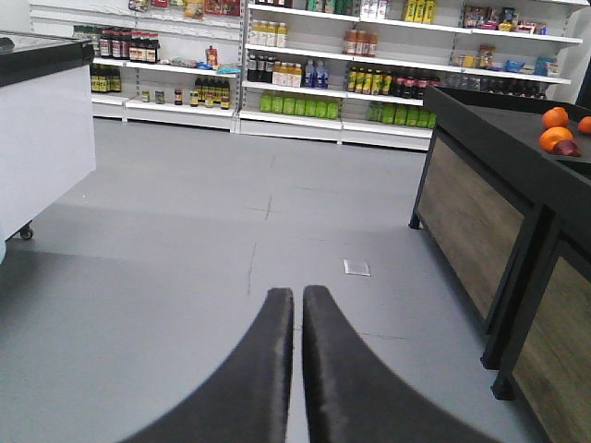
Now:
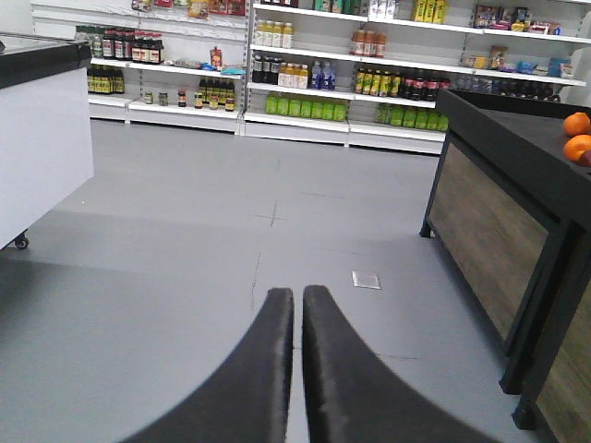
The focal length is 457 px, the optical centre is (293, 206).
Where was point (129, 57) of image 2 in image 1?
[126, 56]
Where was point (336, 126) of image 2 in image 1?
[329, 124]
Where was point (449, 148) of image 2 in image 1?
[436, 142]
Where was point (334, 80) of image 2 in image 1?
[327, 79]
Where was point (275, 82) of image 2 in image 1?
[270, 81]
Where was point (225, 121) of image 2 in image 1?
[221, 119]
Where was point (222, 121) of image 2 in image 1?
[217, 119]
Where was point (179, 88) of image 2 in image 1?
[176, 86]
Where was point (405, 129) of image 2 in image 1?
[397, 127]
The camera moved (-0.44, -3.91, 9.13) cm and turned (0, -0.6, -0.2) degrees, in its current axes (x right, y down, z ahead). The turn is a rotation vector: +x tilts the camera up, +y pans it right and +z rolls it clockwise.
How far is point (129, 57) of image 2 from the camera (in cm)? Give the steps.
In image 1: (126, 56)
Lens distortion: small
Without the rotation = (126, 56) rotated by (0, 0.6, 0.2) degrees = (132, 56)
Parallax in x = 132 - 129 = 3 px, too small to triangulate
Estimated depth ≈ 384.6 cm
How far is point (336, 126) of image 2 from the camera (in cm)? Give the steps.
In image 1: (329, 124)
Lens distortion: small
Without the rotation = (329, 124) rotated by (0, 0.6, 0.2) degrees = (334, 124)
Parallax in x = 334 - 336 = -2 px, too small to triangulate
Estimated depth ≈ 391.5 cm
